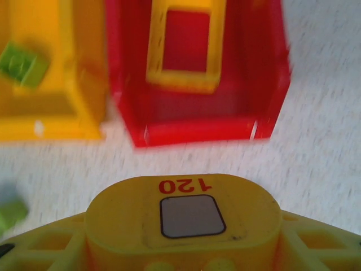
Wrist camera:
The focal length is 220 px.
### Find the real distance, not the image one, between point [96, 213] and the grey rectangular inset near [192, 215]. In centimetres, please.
roughly 3.0 centimetres

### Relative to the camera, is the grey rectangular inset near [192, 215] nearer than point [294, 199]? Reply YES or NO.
YES.

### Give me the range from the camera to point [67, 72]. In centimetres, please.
That's 15.1 centimetres.

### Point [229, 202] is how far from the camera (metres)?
0.073 metres.

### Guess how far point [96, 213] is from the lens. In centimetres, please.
Around 6.9 centimetres.

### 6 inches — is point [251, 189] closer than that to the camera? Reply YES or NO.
YES.

